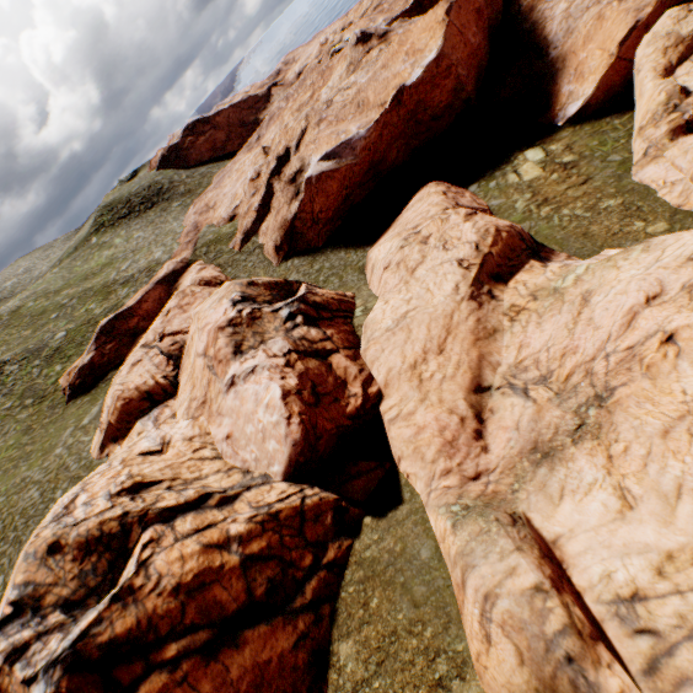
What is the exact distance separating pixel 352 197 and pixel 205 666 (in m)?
34.4

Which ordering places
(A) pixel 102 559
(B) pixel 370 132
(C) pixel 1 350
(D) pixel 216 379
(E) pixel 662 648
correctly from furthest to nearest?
(C) pixel 1 350, (B) pixel 370 132, (D) pixel 216 379, (A) pixel 102 559, (E) pixel 662 648

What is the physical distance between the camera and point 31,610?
13865 mm

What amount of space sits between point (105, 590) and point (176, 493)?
4032mm

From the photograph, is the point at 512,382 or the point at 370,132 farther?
the point at 370,132

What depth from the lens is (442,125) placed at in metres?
39.4

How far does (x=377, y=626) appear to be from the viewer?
558 inches

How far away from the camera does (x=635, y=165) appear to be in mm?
25574

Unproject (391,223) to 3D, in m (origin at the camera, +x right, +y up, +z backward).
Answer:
(3.82, 10.53, -33.81)

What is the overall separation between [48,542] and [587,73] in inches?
1799

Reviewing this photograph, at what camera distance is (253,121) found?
71.6 metres

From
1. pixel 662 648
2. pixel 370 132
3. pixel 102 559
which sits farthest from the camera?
pixel 370 132

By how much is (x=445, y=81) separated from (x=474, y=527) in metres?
37.5

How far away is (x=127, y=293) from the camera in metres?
44.1

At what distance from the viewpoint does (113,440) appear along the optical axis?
86.4 feet

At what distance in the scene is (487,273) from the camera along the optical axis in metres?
21.4

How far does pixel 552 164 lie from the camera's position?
30.2 m

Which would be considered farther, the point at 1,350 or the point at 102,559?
the point at 1,350

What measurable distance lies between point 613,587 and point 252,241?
38.9 meters

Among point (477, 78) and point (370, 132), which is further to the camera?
point (477, 78)

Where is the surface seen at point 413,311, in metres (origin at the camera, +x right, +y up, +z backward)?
(3.67, 1.91, -21.68)

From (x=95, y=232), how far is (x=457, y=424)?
67.6 meters

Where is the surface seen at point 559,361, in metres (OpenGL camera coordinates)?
(8.70, -0.64, -16.14)
